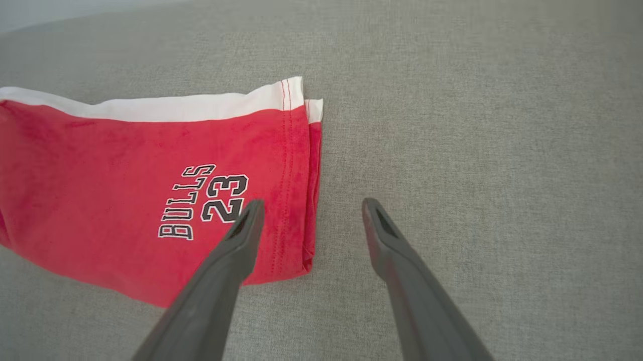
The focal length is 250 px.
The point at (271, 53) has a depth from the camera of twenty-three centimetres.
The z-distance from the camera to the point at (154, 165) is nineteen centimetres.
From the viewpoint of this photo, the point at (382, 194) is seventeen centimetres away.
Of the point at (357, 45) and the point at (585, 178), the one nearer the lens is the point at (585, 178).
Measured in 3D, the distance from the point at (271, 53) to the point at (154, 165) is fourteen centimetres.
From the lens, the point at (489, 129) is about eighteen centimetres away.
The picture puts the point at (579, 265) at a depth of fifteen centimetres.
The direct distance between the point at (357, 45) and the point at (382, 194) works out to fourteen centimetres.
